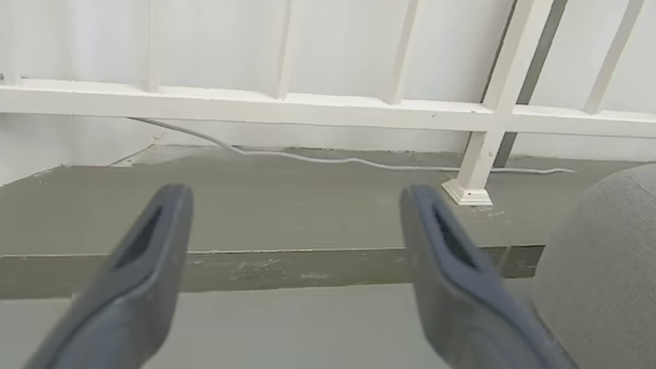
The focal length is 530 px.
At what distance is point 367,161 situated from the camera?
975 mm

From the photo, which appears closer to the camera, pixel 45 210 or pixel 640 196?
pixel 640 196

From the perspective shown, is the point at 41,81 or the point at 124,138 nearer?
the point at 41,81

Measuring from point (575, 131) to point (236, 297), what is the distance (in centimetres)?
65.1

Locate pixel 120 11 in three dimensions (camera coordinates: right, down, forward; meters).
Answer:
(-0.339, -0.284, 0.825)

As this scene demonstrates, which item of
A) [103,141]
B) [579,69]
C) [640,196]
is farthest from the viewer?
[579,69]

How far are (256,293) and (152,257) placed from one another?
0.70m

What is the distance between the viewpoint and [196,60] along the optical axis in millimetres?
948

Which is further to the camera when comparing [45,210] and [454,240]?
[45,210]

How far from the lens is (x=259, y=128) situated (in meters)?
1.00

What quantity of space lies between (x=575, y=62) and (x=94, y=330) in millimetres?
1180

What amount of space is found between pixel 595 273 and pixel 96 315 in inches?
25.10

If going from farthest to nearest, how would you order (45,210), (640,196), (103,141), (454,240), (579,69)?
(579,69)
(103,141)
(45,210)
(640,196)
(454,240)

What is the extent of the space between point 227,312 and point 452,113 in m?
0.47

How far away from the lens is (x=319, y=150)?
1.05 meters

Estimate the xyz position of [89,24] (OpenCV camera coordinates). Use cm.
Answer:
(-37.1, -25.0, 78.0)

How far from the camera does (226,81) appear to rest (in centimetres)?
98.3

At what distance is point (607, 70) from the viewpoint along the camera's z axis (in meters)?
0.93

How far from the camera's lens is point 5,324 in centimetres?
63.0

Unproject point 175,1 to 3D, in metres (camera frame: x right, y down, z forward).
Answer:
(-0.263, -0.317, 0.882)

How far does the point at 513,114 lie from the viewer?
904 mm

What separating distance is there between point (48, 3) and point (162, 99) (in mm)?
217

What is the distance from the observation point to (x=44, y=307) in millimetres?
666
